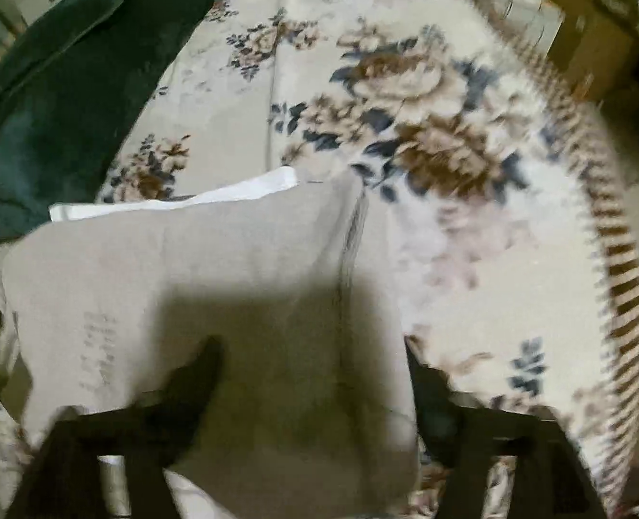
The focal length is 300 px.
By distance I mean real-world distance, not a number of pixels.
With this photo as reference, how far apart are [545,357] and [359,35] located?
47.6 centimetres

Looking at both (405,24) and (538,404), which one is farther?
(405,24)

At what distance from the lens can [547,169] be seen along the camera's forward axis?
25.1 cm

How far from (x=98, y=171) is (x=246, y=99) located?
233mm

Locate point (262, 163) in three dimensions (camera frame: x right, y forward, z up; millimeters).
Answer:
(-55, 274, 94)

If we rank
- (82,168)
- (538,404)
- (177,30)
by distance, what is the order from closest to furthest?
(538,404), (82,168), (177,30)

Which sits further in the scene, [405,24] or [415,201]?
[405,24]

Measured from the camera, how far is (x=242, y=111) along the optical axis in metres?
0.298

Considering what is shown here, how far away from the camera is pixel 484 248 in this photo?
0.261m

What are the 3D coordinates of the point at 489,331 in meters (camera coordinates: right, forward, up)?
(0.181, 0.269, -0.075)

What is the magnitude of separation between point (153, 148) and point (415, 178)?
0.300 m

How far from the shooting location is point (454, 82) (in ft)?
0.943

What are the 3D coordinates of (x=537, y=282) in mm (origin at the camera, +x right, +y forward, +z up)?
(240, 259, -25)

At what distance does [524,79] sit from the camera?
0.924ft

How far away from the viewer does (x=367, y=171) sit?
10.31 inches

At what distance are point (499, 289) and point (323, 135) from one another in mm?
239

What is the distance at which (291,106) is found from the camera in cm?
28.9

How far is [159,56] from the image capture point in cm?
35.4

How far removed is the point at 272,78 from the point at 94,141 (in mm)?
261

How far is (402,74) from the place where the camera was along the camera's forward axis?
291mm

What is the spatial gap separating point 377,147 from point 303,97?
10.4 centimetres

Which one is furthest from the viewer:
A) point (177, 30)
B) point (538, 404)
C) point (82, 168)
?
point (177, 30)

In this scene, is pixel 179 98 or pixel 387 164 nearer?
pixel 387 164
